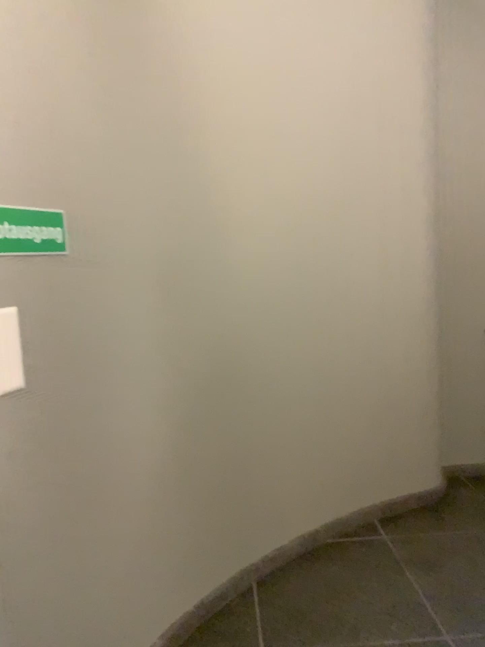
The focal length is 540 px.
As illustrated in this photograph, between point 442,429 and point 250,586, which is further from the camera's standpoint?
point 442,429

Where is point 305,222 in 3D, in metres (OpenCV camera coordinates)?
(0.30, -0.44, 2.53)

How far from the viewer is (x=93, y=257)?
1636 mm

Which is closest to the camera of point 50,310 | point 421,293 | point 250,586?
point 50,310

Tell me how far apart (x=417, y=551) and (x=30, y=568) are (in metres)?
1.84

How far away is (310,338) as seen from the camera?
2.59m

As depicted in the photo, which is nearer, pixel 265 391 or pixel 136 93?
pixel 136 93

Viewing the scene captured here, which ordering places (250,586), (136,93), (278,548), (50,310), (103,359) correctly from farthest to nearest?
(278,548)
(250,586)
(136,93)
(103,359)
(50,310)

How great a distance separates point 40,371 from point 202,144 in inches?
43.2

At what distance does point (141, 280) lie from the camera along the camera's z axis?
183cm

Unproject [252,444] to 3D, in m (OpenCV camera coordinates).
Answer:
(0.05, 0.56, 2.38)

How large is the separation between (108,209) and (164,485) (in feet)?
3.27

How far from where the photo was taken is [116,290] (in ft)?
5.67

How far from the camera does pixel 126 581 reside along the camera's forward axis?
1.79m

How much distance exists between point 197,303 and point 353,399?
1135 millimetres

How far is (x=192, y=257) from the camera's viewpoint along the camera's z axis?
2053 millimetres

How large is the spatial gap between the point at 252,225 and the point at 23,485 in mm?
1376

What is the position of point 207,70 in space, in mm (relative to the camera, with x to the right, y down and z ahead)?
(-131, -940, 2080)

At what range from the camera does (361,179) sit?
2705 mm

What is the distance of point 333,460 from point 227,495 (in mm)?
697

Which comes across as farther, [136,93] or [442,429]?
[442,429]

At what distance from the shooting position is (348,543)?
2619mm

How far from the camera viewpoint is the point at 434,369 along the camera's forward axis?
3.06 metres
